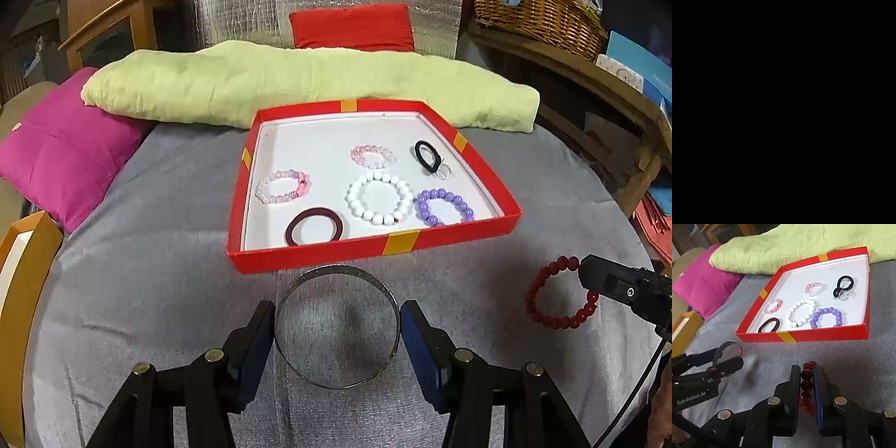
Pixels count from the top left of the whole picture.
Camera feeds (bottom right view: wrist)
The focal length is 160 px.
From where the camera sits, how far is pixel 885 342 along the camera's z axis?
18.1cm

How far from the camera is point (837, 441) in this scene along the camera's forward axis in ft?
0.443

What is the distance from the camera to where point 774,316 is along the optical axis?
13.74 inches

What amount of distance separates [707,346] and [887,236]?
0.569 m

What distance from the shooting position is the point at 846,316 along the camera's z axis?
9.39 inches

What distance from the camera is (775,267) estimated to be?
471mm

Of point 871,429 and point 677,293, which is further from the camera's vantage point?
point 677,293

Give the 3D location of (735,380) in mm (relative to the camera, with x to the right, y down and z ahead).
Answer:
(-89, 80, 276)

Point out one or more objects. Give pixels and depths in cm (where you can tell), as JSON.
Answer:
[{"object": "red bead bracelet", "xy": [807, 379]}, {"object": "red tray", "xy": [828, 337], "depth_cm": 22.6}]

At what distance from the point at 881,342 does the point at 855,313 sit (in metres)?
0.067

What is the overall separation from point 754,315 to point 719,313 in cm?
20.6

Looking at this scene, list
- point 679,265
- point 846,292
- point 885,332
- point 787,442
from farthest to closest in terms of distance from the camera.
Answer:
1. point 679,265
2. point 846,292
3. point 885,332
4. point 787,442

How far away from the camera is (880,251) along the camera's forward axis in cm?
29.7

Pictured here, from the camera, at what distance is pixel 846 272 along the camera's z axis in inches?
12.57

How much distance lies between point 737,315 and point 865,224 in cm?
45.9

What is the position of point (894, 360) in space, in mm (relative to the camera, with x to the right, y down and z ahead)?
(130, 32, 157)

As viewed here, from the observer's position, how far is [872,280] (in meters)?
0.276

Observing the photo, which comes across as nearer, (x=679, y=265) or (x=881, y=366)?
(x=881, y=366)
